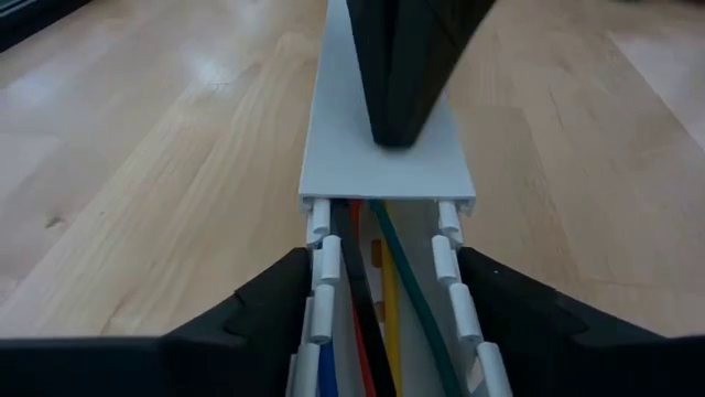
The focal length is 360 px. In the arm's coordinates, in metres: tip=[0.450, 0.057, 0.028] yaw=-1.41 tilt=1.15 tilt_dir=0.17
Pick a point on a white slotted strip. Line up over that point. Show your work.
White slotted strip: at (386, 156)
Spot straight below the gripper: (385, 299)
Error right in the picture ~ 0.000 m
Error up in the picture ~ 0.025 m
Picture right, in the arm's axes = (cos(yaw), sin(yaw)) = (cos(-1.41), sin(-1.41)) = (0.160, -0.987)
Picture up, in the arm's axes = (-sin(yaw), cos(yaw)) = (0.987, 0.160)
Move = error right * picture right + error up * picture up = 0.000 * (0.160, -0.987) + 0.025 * (0.987, 0.160) = (0.025, 0.004) m
Target = tip + move = (0.450, 0.057) + (0.025, 0.004) = (0.475, 0.061) m
Distance to move = sqrt(0.025**2 + 0.004**2) = 0.025 m
Lined up to begin with (within 0.02 m)? 0.025 >= 0.02, so no
